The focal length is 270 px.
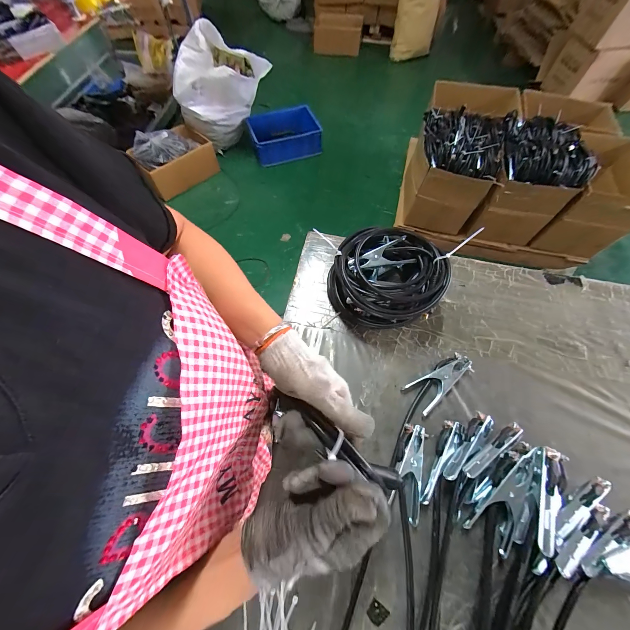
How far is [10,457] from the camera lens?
11.9 cm

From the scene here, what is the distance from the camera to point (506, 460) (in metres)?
0.41

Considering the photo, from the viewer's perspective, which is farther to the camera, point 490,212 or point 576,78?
point 576,78

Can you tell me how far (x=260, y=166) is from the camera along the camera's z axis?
2047 millimetres

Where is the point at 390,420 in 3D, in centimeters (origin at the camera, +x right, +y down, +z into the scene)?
(12.9, 18.2, 46.5)

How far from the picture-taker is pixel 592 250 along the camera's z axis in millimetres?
1243

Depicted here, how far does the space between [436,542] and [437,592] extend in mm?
56

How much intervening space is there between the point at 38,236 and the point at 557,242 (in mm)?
1746

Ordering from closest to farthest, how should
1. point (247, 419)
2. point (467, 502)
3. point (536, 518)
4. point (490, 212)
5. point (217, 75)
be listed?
point (247, 419), point (536, 518), point (467, 502), point (490, 212), point (217, 75)

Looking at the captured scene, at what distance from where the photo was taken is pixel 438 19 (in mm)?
1909

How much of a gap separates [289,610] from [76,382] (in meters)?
0.43

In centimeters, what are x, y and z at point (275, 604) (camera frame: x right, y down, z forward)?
(-5.4, 39.2, 36.5)

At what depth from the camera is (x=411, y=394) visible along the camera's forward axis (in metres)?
0.48

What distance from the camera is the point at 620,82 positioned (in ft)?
5.13

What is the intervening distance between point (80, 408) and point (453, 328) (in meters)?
0.57

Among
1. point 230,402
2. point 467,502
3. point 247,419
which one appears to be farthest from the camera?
point 467,502

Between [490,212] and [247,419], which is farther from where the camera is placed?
[490,212]

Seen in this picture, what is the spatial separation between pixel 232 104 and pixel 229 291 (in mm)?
1958

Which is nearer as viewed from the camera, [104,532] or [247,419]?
[104,532]

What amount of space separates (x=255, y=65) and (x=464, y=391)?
7.420 ft

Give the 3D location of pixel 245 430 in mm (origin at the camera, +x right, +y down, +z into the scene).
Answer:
(-71, 117, 273)

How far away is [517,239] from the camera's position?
4.363ft

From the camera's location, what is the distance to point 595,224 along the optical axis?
116.1cm
